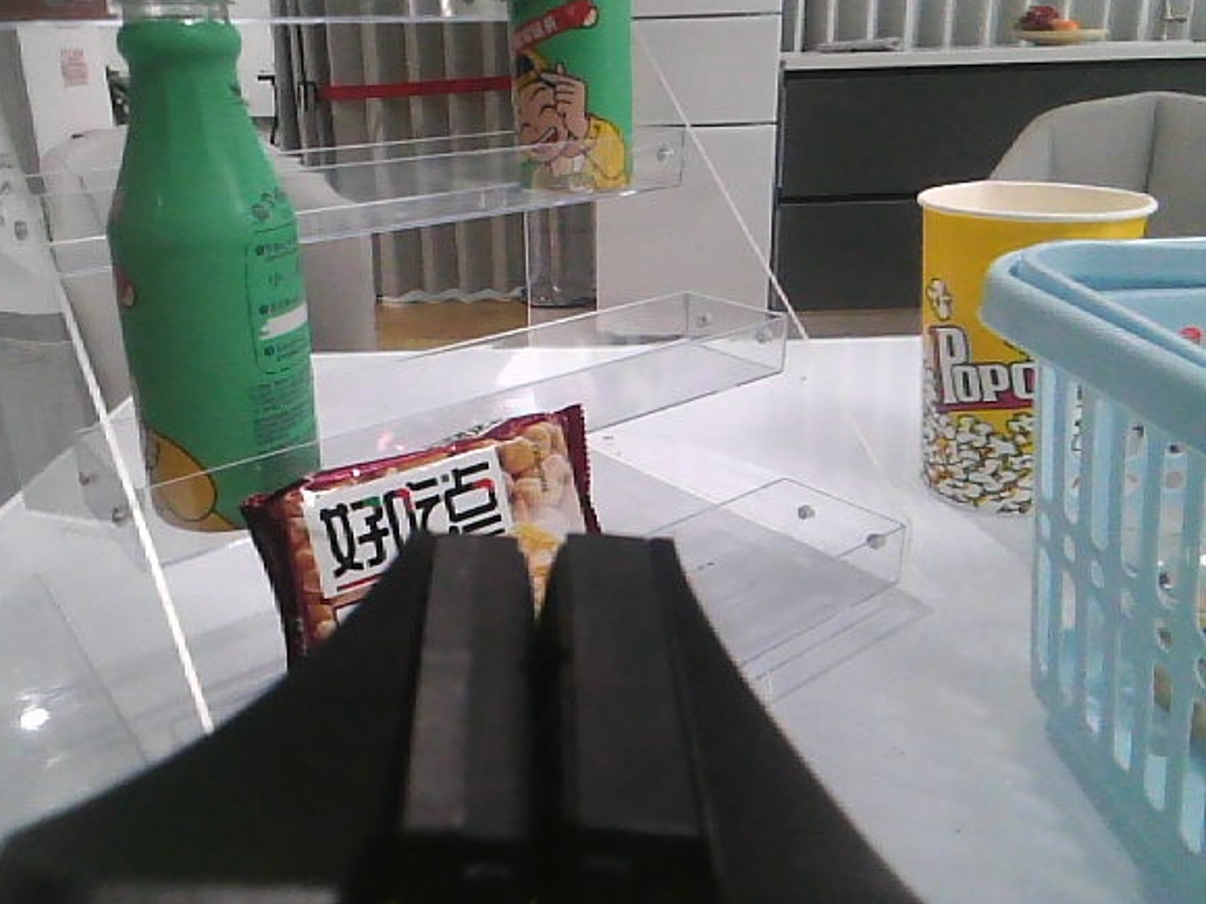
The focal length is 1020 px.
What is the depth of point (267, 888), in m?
0.060
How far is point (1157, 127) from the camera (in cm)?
160.6
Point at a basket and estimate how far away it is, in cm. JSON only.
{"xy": [1125, 526], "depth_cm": 32.6}
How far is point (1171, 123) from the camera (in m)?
1.576
